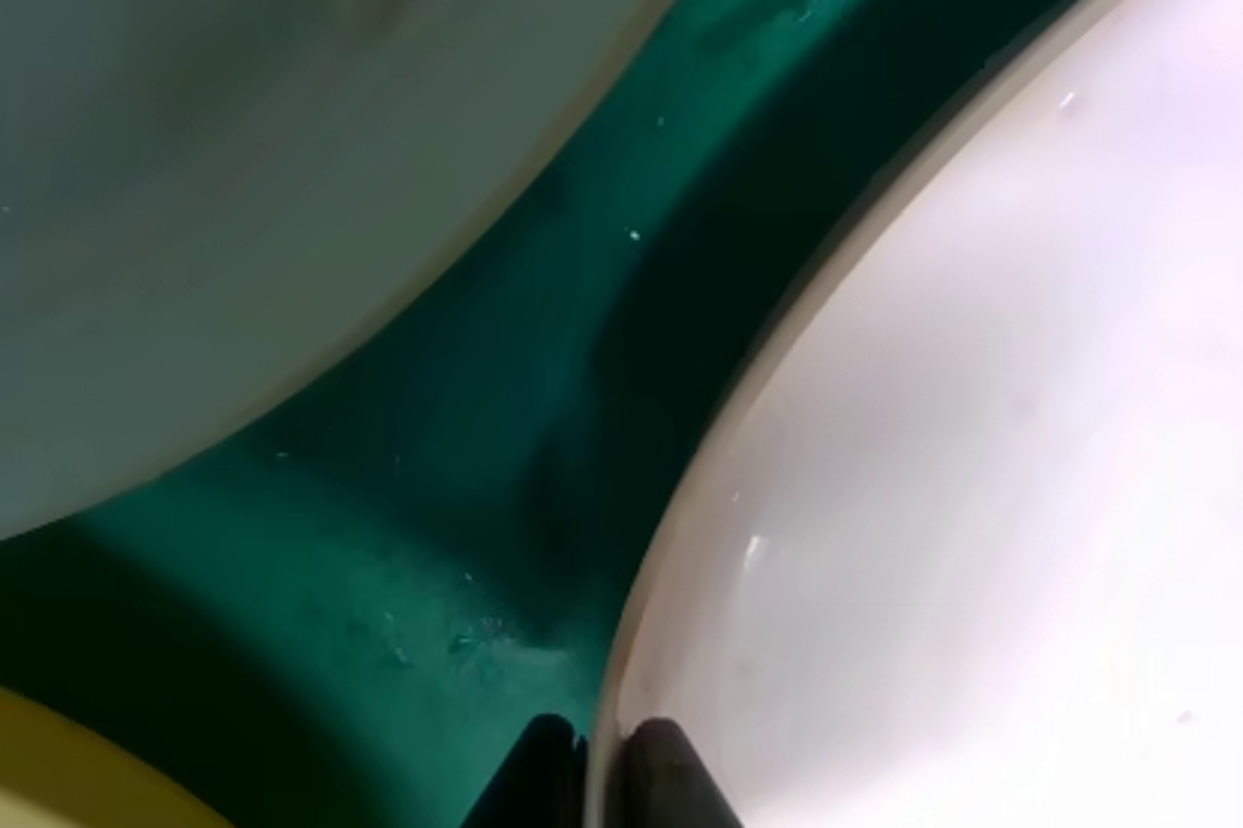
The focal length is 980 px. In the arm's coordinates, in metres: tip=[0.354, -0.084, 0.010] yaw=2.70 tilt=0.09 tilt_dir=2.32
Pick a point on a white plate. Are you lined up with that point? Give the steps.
White plate: at (1145, 448)
Spot straight below the gripper: (587, 678)
Offset right in the picture: about 0.059 m
Offset up in the picture: about 0.025 m
Picture right, in the arm's axes = (cos(yaw), sin(yaw)) = (cos(2.70), sin(2.70)) = (-0.904, 0.427)
Picture up, in the arm's axes = (-sin(yaw), cos(yaw)) = (-0.427, -0.904)
Move = offset right * picture right + offset up * picture up = 0.059 * (-0.904, 0.427) + 0.025 * (-0.427, -0.904) = (-0.064, 0.003) m
Target = tip + move = (0.354, -0.084) + (-0.064, 0.003) = (0.290, -0.081) m
Distance to move = sqrt((-0.064)^2 + 0.003^2) = 0.064 m
Lined up (within 0.02 m)? 0.064 >= 0.02, so no
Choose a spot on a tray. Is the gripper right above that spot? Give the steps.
Tray: at (451, 526)
Spot straight below the gripper: (587, 678)
Offset right in the picture: about -0.014 m
Offset up in the picture: about 0.020 m
Picture right, in the arm's axes = (cos(yaw), sin(yaw)) = (cos(2.70), sin(2.70)) = (-0.904, 0.427)
Picture up, in the arm's axes = (-sin(yaw), cos(yaw)) = (-0.427, -0.904)
Move = offset right * picture right + offset up * picture up = -0.014 * (-0.904, 0.427) + 0.020 * (-0.427, -0.904) = (0.004, -0.024) m
Target = tip + move = (0.354, -0.084) + (0.004, -0.024) = (0.358, -0.108) m
Distance to move = sqrt(0.004^2 + (-0.024)^2) = 0.024 m
Lined up (within 0.02 m)? 0.024 >= 0.02, so no
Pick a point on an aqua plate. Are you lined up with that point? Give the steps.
Aqua plate: at (61, 148)
Spot straight below the gripper: (587, 678)
Offset right in the picture: about -0.041 m
Offset up in the picture: about 0.058 m
Picture right, in the arm's axes = (cos(yaw), sin(yaw)) = (cos(2.70), sin(2.70)) = (-0.904, 0.427)
Picture up, in the arm's axes = (-sin(yaw), cos(yaw)) = (-0.427, -0.904)
Move = offset right * picture right + offset up * picture up = -0.041 * (-0.904, 0.427) + 0.058 * (-0.427, -0.904) = (0.012, -0.070) m
Target = tip + move = (0.354, -0.084) + (0.012, -0.070) = (0.366, -0.154) m
Distance to move = sqrt(0.012^2 + (-0.070)^2) = 0.071 m
Lined up (within 0.02 m)? 0.071 >= 0.02, so no
